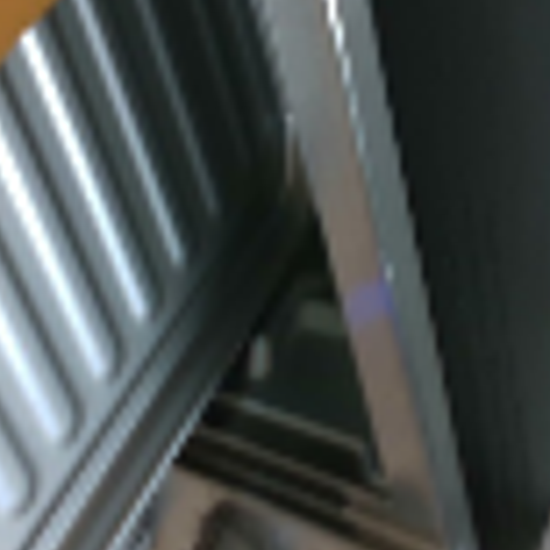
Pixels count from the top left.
Find the depth of the ribbed pan at (x=60, y=289). Use cm. Return JSON.
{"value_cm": 27.8}

Which is further into the scene, the spot at pixel (x=403, y=503) or the spot at pixel (x=239, y=539)? Return JSON.
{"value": "spot at pixel (x=239, y=539)"}

Depth to the spot at pixel (x=325, y=110), please. Use cm. Return JSON.
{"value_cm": 20.9}

Nearer to camera: the spot at pixel (x=382, y=310), or the spot at pixel (x=3, y=353)? Return JSON.
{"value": "spot at pixel (x=382, y=310)"}

In this image, is the spot at pixel (x=82, y=10) over 60 centimetres away from the camera? Return JSON.
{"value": false}

So how far is the spot at pixel (x=239, y=539) from the ribbed pan at (x=60, y=289), in cm? Return JSON.
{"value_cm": 9.5}

